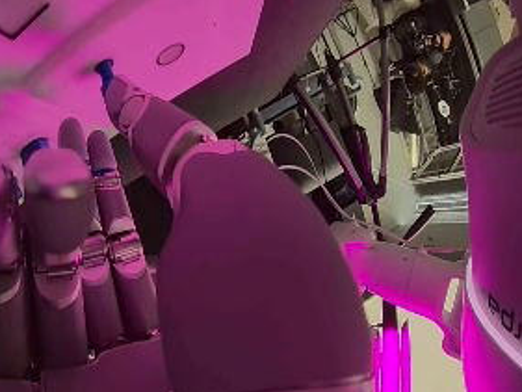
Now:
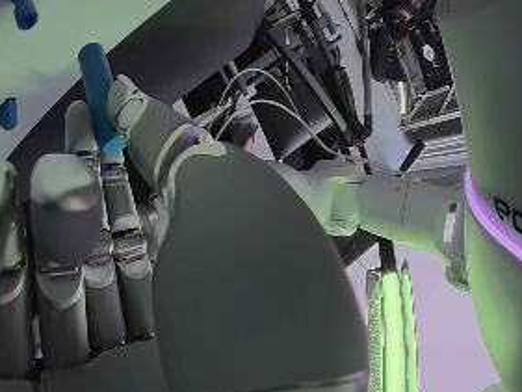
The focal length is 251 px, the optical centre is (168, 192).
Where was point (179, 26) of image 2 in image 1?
[222, 86]
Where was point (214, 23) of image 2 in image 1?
[252, 82]
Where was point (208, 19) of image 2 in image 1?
[248, 79]
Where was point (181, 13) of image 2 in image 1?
[227, 77]
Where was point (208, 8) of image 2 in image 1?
[251, 71]
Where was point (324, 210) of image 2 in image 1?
hidden
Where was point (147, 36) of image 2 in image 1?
[194, 94]
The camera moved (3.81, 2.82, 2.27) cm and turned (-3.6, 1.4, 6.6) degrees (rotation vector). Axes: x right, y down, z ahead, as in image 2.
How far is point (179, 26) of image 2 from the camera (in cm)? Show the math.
Match in image 1: (222, 86)
Lens distortion: too large to triangulate
Estimated depth: about 30.6 cm
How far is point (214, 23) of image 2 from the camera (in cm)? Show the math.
Match in image 1: (252, 82)
Lens distortion: too large to triangulate
Estimated depth: about 36.0 cm
